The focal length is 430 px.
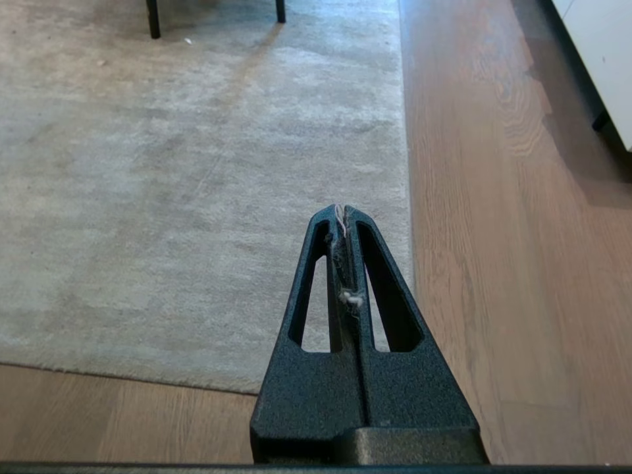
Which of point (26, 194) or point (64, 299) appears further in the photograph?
point (26, 194)

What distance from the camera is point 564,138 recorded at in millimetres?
1178

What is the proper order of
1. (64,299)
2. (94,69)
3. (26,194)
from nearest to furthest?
(64,299), (26,194), (94,69)

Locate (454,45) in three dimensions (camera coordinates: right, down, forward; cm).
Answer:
(45.1, -62.5, 141.3)

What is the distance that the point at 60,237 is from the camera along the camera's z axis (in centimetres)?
84.9

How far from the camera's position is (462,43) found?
1428 mm

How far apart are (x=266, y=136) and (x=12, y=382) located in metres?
0.73

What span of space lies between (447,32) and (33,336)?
147.4 cm

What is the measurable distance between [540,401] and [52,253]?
949 millimetres

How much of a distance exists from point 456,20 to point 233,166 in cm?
104.2

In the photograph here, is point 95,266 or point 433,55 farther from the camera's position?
point 433,55

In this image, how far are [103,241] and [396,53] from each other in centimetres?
102.9

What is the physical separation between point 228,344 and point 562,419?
588 millimetres

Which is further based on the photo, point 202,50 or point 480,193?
point 202,50

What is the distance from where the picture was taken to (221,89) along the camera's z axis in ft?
3.83

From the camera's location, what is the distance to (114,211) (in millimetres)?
898

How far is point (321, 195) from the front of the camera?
0.96 m

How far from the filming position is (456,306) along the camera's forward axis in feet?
2.76

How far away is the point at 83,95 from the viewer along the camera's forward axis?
3.631 ft

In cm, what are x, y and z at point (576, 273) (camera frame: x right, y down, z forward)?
(54.7, 7.7, 90.9)

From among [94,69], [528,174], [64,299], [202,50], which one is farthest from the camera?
[202,50]

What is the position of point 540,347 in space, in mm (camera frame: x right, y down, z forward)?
(418, 208, 802)

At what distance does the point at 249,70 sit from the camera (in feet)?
4.03
